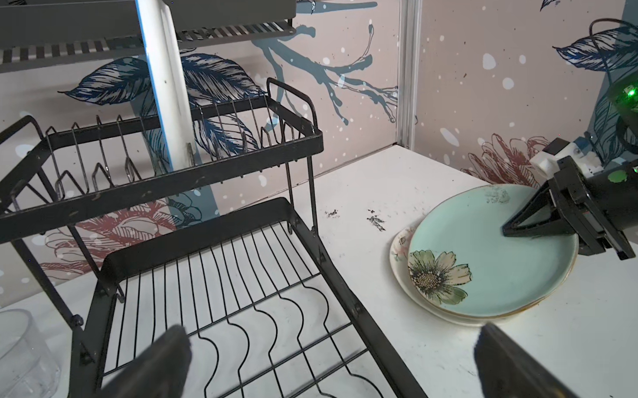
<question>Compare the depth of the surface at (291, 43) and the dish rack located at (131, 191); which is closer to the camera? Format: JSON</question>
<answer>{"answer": "dish rack located at (131, 191)"}</answer>
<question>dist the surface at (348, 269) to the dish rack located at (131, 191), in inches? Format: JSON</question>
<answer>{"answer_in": 13.2}</answer>
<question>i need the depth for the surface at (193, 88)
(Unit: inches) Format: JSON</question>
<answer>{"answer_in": 21.6}</answer>
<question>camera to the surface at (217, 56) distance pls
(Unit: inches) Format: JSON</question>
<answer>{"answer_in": 21.6}</answer>
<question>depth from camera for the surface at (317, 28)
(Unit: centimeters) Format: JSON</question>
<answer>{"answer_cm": 62.4}</answer>
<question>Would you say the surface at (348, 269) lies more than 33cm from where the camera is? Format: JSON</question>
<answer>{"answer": true}</answer>
